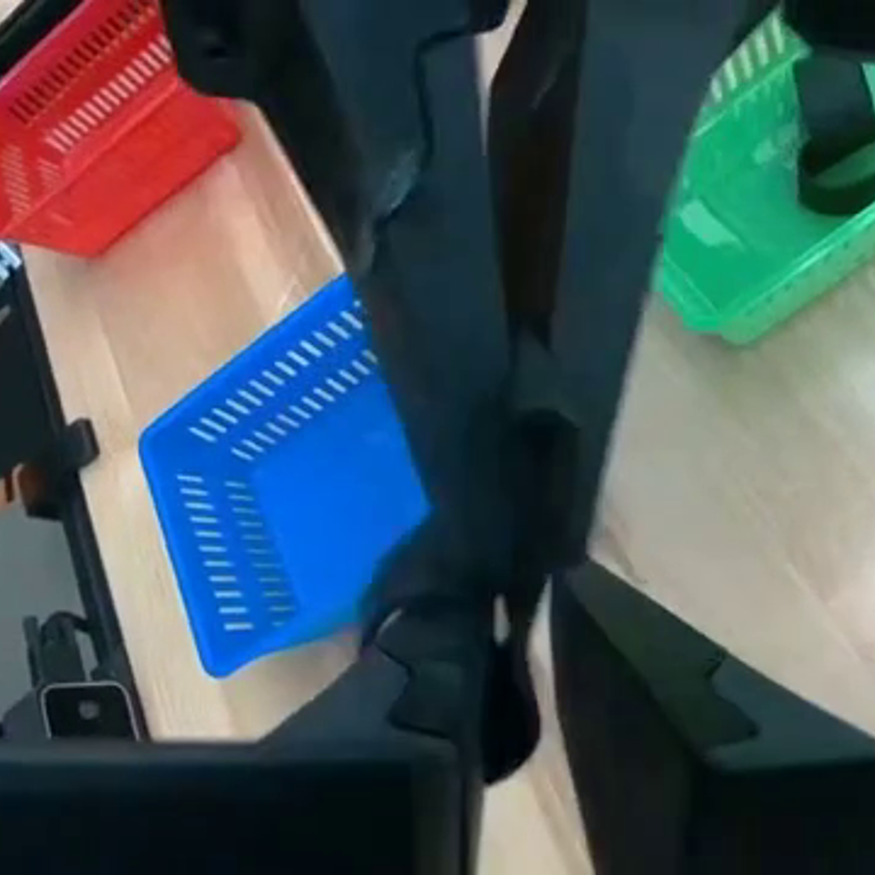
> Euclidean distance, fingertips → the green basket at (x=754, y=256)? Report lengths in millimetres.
229
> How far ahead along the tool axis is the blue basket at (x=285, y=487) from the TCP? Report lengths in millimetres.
232
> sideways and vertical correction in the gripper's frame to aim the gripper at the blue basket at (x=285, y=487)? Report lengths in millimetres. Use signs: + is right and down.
(-87, 89)
